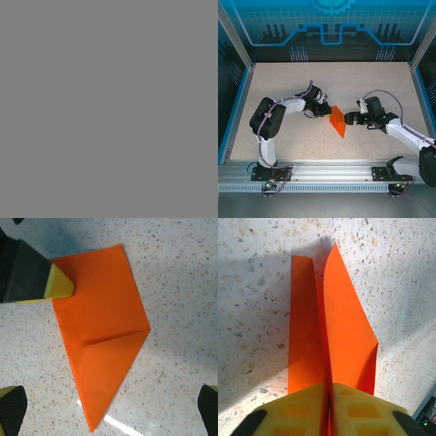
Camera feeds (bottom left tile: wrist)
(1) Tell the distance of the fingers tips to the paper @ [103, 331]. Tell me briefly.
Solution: Close to 114 mm.
